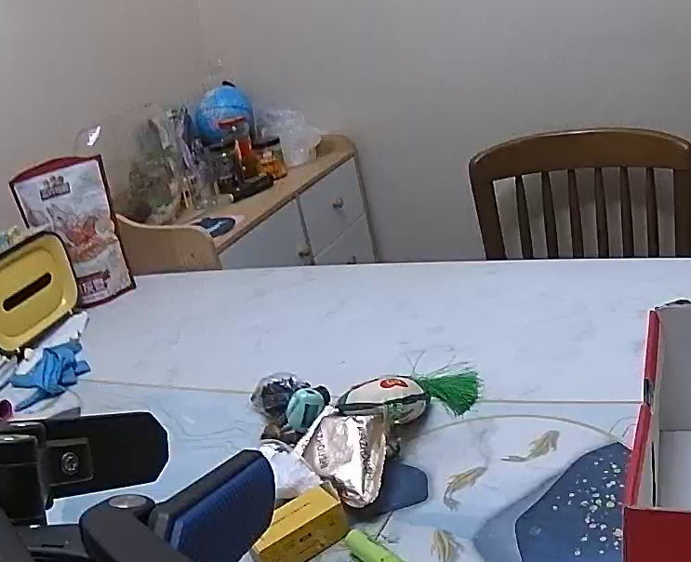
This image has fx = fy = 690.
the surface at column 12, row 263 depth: 36 in
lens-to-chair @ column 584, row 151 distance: 51 in
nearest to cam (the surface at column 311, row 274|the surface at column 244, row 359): the surface at column 244, row 359
